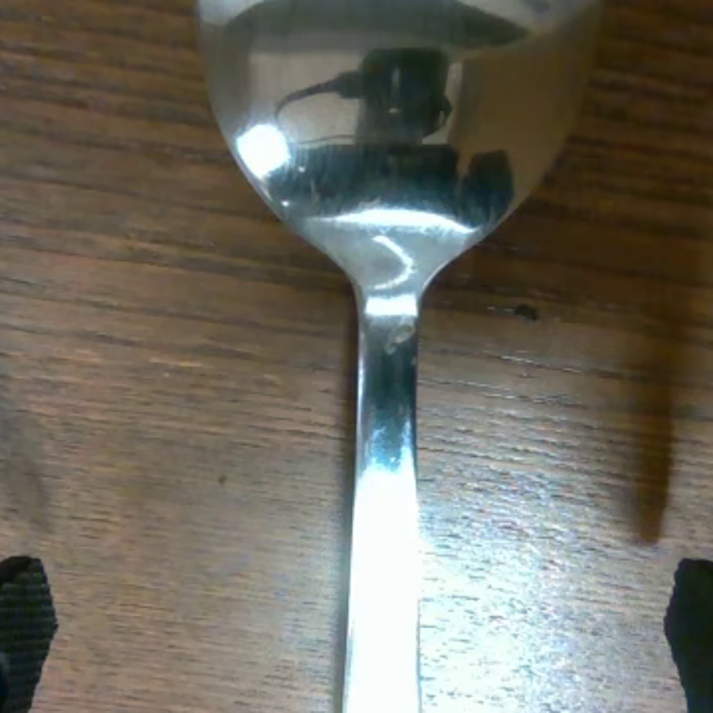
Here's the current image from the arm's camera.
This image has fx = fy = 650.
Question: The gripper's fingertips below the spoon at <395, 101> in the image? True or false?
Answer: true

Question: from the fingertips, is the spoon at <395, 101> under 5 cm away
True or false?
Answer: false

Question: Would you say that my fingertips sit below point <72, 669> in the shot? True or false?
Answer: false

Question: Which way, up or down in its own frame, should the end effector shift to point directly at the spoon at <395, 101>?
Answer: up

